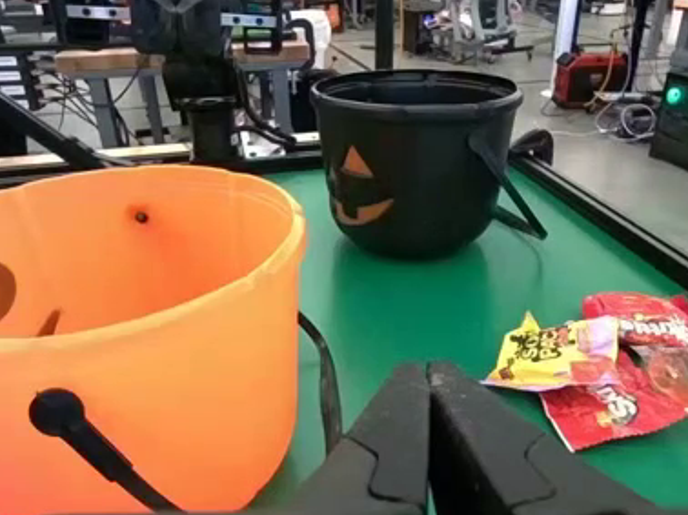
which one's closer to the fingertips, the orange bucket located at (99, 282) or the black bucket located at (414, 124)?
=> orange bucket
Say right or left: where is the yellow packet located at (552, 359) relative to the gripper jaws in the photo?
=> right
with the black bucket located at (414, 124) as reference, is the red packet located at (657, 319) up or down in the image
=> down
